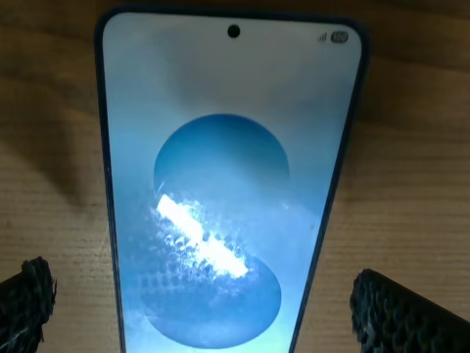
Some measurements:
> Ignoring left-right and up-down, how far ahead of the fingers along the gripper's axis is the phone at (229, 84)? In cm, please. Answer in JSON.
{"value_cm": 2.3}
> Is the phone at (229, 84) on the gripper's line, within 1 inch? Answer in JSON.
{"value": false}
